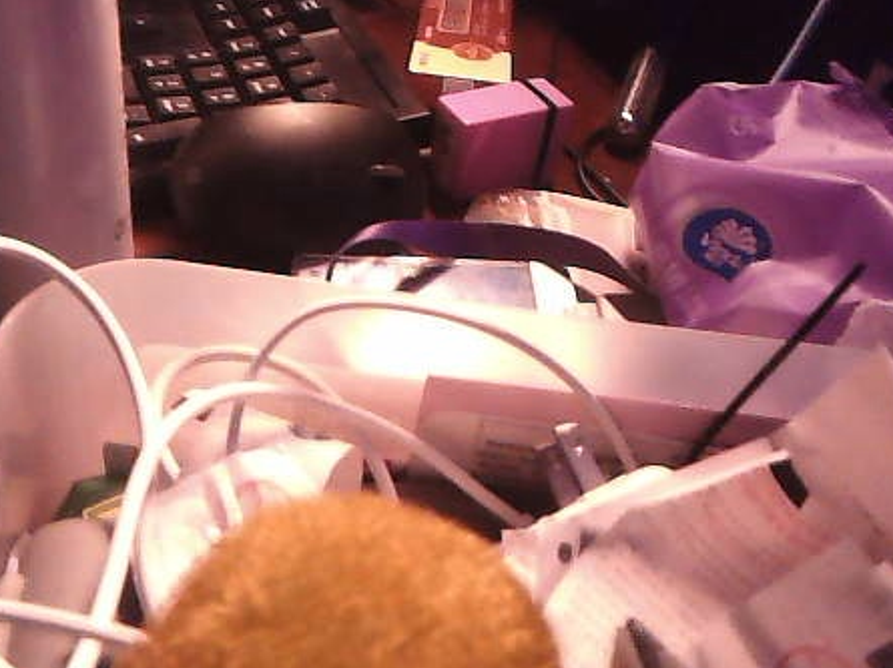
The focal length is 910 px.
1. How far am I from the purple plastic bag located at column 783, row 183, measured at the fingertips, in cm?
Roughly 23.6cm.
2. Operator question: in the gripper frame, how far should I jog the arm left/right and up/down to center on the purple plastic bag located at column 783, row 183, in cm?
Right 12.7cm, down 4.0cm.
